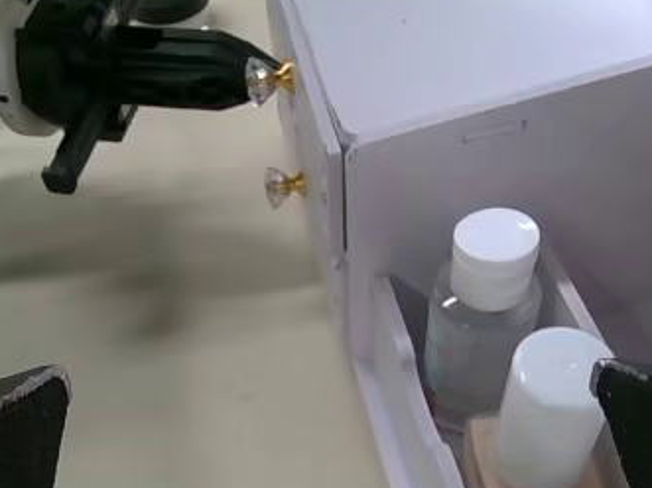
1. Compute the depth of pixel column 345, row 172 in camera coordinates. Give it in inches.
10.4
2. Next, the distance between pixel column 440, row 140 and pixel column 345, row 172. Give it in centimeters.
3.2
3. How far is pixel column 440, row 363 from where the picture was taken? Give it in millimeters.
260
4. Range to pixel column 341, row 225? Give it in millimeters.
284
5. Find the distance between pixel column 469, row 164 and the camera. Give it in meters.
0.271
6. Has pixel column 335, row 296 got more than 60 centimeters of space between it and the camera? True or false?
False
